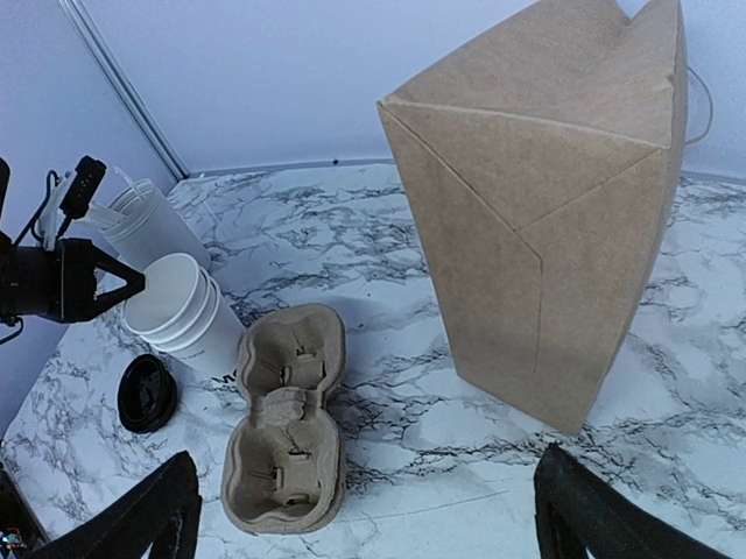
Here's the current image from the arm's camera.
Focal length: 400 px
> Which side edge, right or left, would the black lid leave the frame through if it took the longest horizontal path out?
right
> Panning which way, right or left, would be sensible if you want the brown paper bag at pixel <537, 142> centred in the shot?
right
